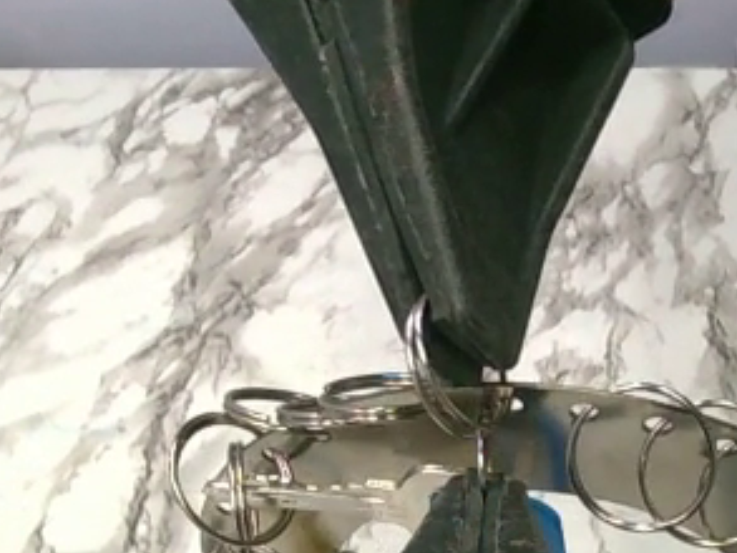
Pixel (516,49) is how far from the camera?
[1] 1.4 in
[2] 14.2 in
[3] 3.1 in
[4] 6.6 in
4
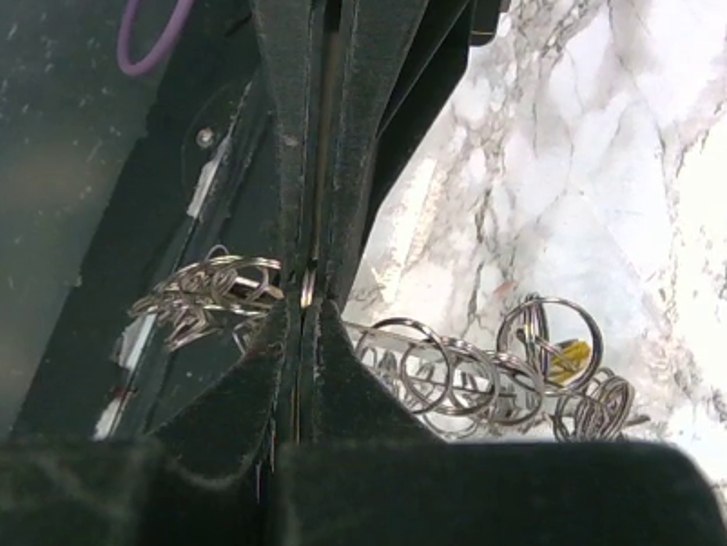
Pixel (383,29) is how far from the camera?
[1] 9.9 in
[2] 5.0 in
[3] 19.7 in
2
